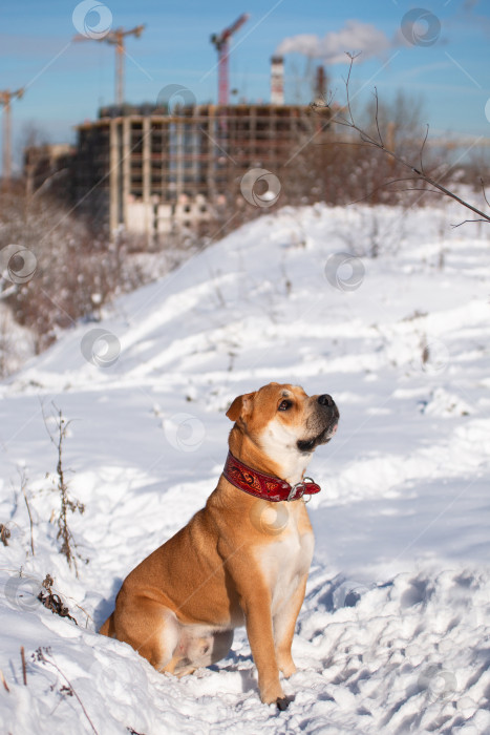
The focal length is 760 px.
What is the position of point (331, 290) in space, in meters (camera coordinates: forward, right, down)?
(11.57, 1.31, -1.18)

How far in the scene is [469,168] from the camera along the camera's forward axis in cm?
2184

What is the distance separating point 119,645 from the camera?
3.41 metres

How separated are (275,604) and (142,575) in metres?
0.71

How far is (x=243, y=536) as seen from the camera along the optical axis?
11.6 ft

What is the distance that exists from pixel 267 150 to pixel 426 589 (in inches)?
1943

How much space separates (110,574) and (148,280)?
13.9 meters

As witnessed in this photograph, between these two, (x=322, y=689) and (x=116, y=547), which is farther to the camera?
(x=116, y=547)

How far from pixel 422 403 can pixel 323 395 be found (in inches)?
173

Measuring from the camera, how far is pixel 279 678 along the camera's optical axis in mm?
3545

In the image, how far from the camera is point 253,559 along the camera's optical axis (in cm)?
348

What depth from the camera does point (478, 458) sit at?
246 inches

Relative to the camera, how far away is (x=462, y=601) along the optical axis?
144 inches

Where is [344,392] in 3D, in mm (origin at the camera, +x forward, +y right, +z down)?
(8359, 1098, 272)

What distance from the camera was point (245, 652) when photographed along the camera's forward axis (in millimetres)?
4137

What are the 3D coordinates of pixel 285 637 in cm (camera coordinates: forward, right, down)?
(377, 20, 134)

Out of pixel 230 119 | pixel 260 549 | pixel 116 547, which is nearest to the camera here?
pixel 260 549

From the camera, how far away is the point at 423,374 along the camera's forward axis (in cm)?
881

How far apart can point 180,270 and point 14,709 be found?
1262 centimetres

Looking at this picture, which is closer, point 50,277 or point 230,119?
point 50,277

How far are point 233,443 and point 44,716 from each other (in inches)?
63.7

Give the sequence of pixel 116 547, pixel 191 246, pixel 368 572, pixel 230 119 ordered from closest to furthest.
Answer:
pixel 368 572 < pixel 116 547 < pixel 191 246 < pixel 230 119

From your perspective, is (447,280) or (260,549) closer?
(260,549)
